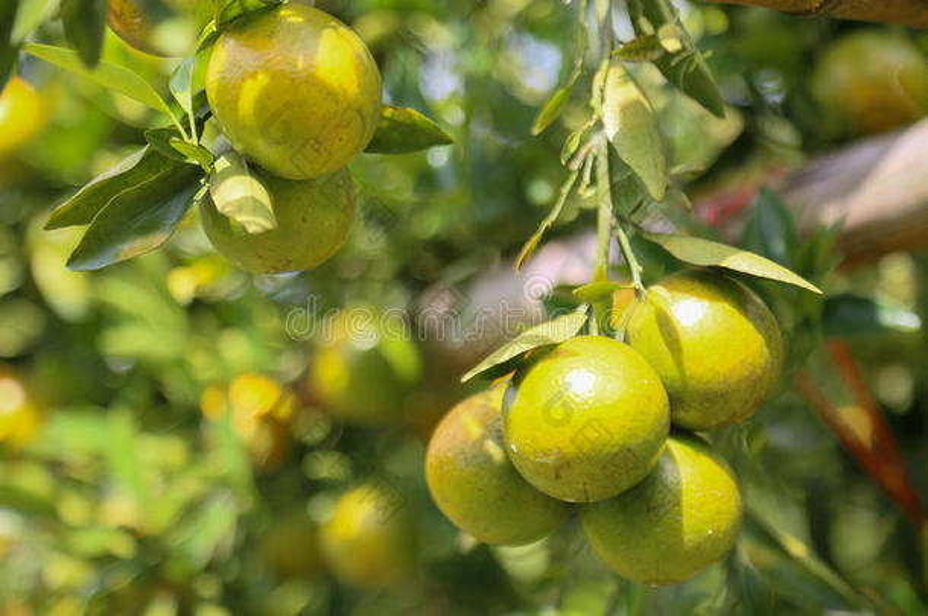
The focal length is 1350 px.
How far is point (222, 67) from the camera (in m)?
0.464
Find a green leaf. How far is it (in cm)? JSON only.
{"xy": [726, 259], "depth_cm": 49.6}
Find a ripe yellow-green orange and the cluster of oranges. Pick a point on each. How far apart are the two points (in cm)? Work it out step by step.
Ripe yellow-green orange: pixel (586, 419), depth ≈ 47.2 cm
Cluster of oranges: pixel (618, 434), depth ≈ 47.0 cm
Difference across the image ≈ 1.2 cm
Depth difference = 47.2 - 47.0 = 0.2 cm
Straight-line distance = √(difference across the image² + depth difference²) = √(1.2² + 0.2²) = 1.2 cm
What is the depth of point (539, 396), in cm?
47.9
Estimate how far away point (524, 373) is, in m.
0.493
